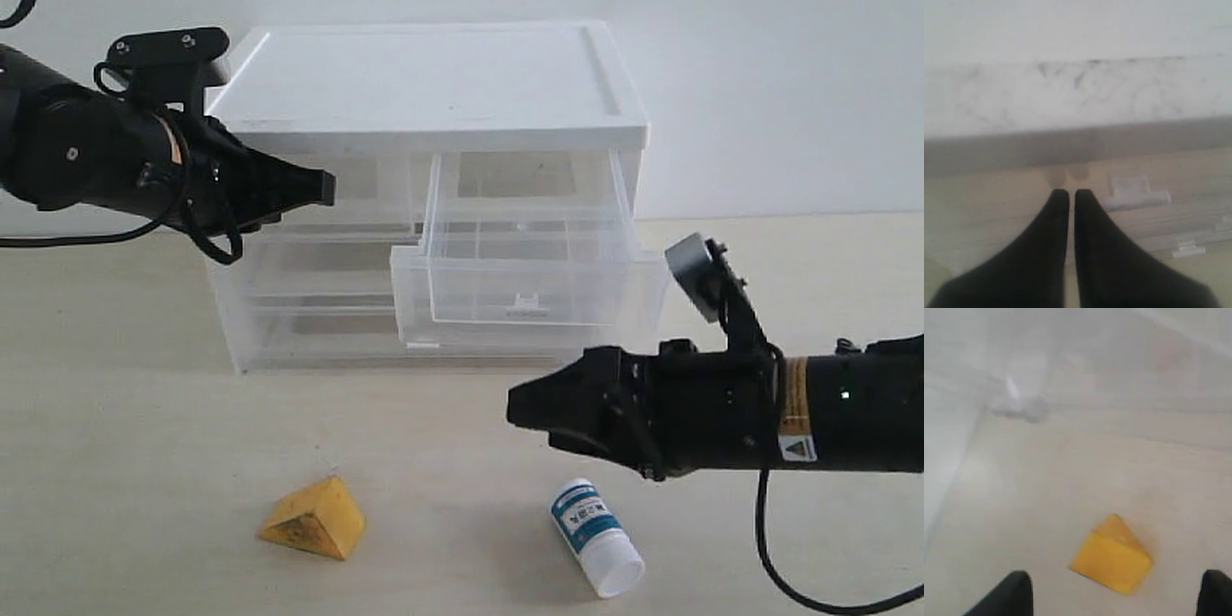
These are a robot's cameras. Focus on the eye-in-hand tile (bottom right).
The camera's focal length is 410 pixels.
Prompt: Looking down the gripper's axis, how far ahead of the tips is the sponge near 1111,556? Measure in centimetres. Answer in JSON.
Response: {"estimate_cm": 14.5}

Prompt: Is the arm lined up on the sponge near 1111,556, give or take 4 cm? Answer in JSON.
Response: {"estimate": false}

